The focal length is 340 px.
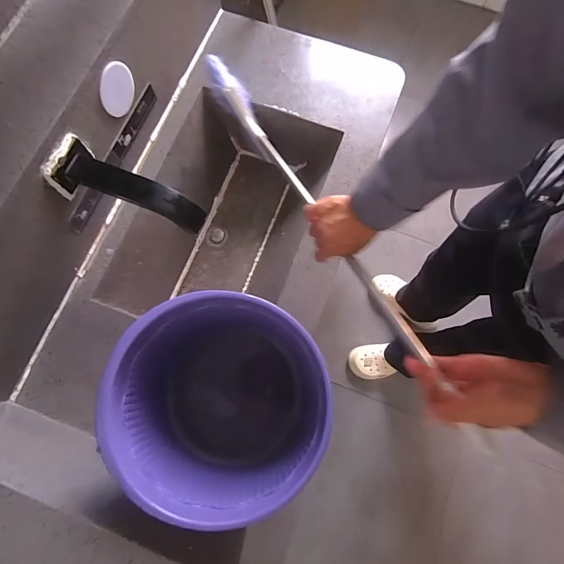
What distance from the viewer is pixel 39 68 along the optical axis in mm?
484

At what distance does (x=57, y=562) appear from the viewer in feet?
1.127

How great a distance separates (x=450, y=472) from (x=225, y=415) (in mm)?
1130

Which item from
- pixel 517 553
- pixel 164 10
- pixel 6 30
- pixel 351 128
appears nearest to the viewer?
pixel 6 30

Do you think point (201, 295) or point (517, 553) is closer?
point (201, 295)

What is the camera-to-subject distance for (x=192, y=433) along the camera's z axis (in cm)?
47.3

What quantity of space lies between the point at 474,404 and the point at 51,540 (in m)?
0.454

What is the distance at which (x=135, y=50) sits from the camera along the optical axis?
0.549 m

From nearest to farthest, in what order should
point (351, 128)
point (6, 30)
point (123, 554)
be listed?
point (123, 554)
point (6, 30)
point (351, 128)

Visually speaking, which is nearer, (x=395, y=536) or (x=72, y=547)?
(x=72, y=547)

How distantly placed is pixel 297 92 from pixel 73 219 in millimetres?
496

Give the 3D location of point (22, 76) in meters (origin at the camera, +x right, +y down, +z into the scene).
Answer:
(-0.360, -0.285, 0.478)

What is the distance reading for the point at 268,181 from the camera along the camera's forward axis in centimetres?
88.6

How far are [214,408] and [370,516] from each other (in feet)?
3.311

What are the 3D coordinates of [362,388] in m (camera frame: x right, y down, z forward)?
(0.267, 0.355, 1.145)

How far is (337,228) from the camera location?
0.477m

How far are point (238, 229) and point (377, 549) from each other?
113.2 centimetres

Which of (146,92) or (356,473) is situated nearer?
(146,92)

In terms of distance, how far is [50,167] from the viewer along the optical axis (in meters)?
0.479

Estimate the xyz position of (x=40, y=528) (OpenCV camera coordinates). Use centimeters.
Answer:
(-24.8, 25.3, 35.4)

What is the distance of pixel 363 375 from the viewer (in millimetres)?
1132

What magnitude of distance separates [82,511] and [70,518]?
1.3 centimetres

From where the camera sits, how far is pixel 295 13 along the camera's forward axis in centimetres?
154.1
